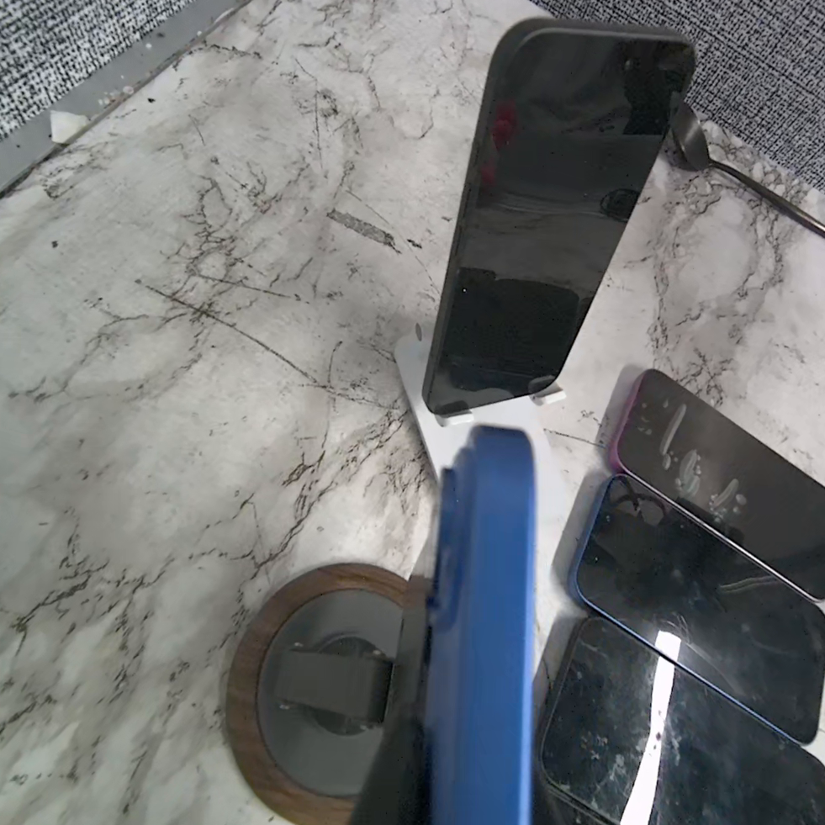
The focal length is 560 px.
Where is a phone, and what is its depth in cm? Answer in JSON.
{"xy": [584, 82], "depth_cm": 16.4}
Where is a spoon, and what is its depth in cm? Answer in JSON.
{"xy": [702, 163], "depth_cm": 44.2}
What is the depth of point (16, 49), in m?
0.296
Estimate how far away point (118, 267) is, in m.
0.280
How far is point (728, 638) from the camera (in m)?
0.286
